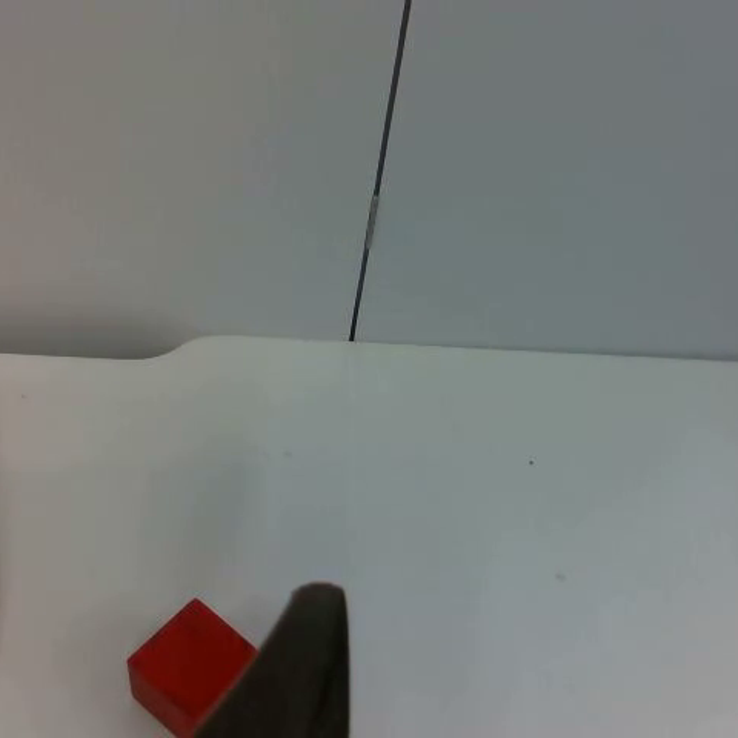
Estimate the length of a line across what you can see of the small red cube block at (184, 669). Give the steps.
Actual size ≈ 6.0 cm
Endpoints: (150, 709), (226, 622)
Apparent size = √((226 − 150)² + (709 − 622)²) = 116 px
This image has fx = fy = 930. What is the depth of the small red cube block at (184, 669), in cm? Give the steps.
Depth = focal length × actual size / apparent size = 930 × 6.0 / 116 = 48.1 cm
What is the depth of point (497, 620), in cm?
59.2
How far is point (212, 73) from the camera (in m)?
0.548
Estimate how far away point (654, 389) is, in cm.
74.6
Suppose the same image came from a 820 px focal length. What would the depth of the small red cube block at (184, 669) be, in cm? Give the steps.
Depth = focal length × actual size / apparent size = 820 × 6.0 / 116 = 42.4 cm
